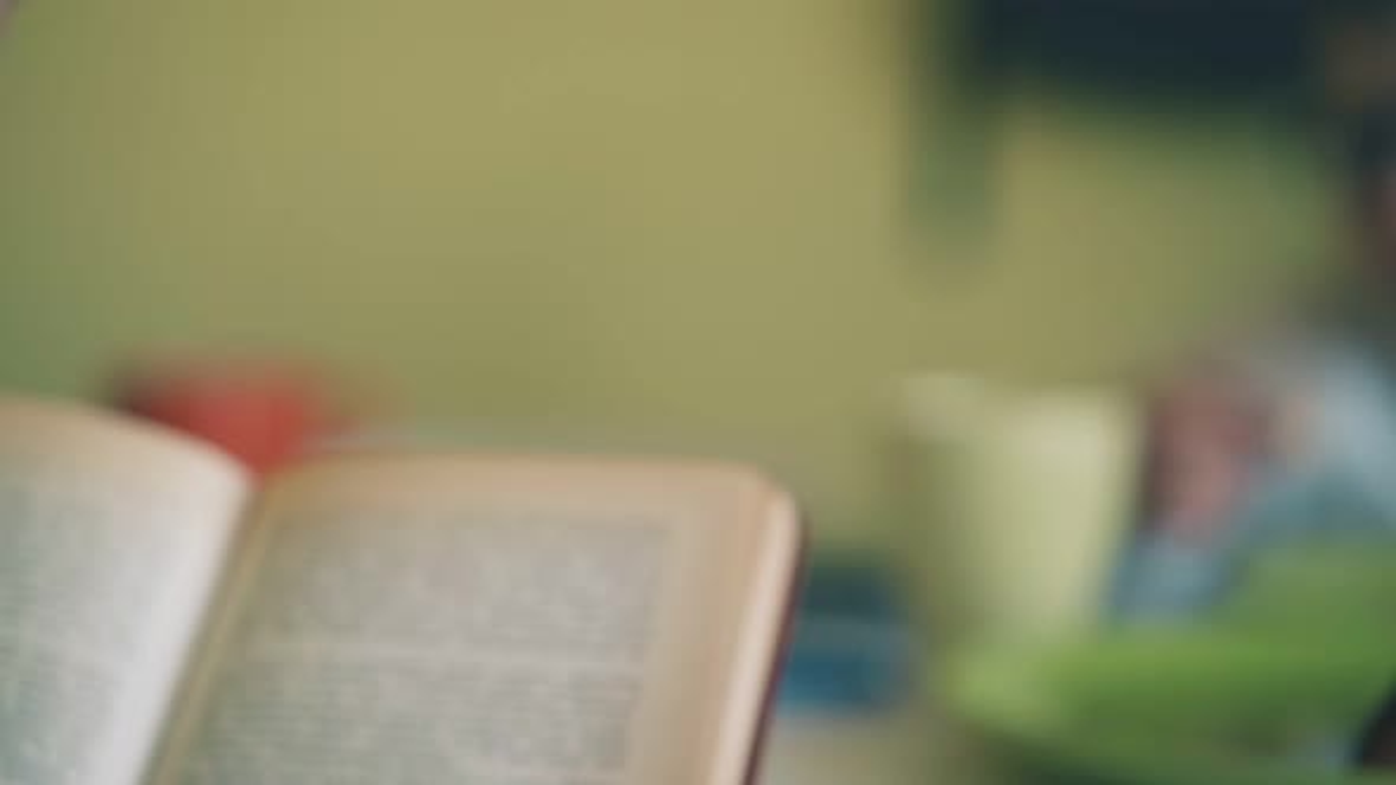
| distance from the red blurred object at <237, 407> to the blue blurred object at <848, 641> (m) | 0.44 |
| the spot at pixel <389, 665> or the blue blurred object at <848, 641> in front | spot at pixel <389, 665> |
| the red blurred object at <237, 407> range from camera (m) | 1.76 |
